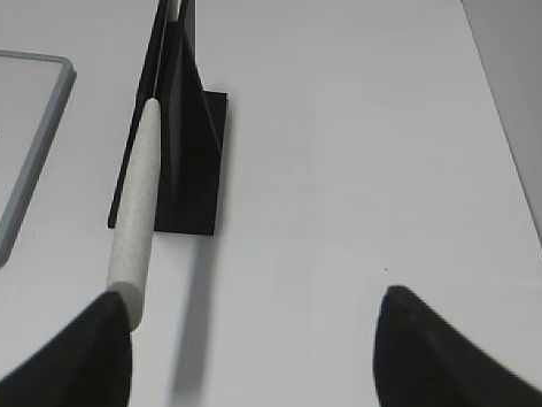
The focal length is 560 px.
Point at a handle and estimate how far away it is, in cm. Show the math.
Position in the image: (136, 210)
Edges: (119, 211), (154, 216)
Size in the image = sqrt((154 - 119)**2 + (216 - 211)**2) = 35 px
Actual size ~ 1.8 cm
Depth = focal length * actual size / size in the image = 560 * 1.8 / 35 = 28.8 cm
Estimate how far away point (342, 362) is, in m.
0.370
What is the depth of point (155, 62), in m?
0.349
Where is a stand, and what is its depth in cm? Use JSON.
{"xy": [193, 135], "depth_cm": 44.5}
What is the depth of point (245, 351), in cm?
36.8
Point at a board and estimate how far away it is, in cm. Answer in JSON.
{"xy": [2, 227], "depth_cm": 39.8}
